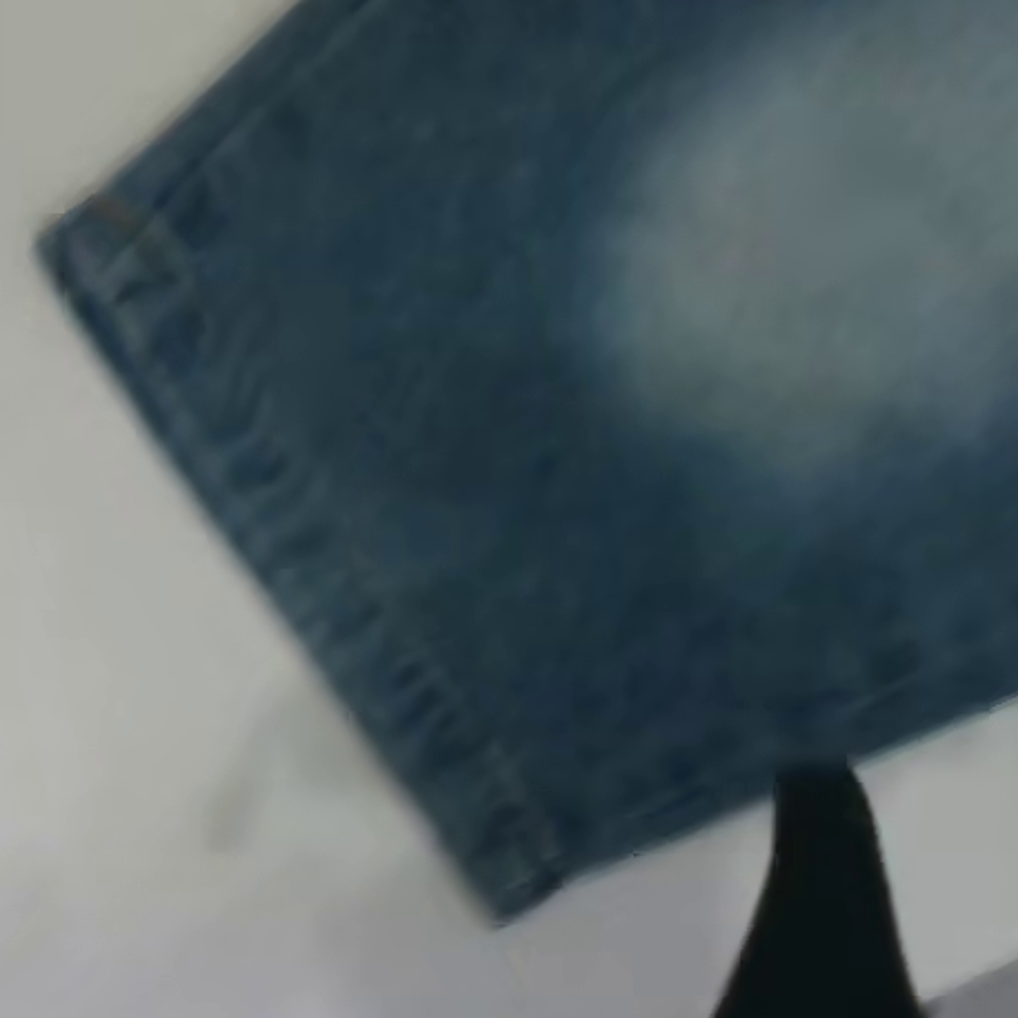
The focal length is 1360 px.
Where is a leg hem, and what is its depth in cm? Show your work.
Position in the image: (325, 601)
Opposite edges: (74, 209), (539, 903)
Size in pixels = sqrt((539 - 74)^2 + (903 - 209)^2) = 835 px
Real size: about 17.8 cm
Depth = focal length * real size / size in pixels = 1360 * 17.8 / 835 = 29.0 cm
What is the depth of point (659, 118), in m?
0.290
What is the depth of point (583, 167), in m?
0.291
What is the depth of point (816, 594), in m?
0.302
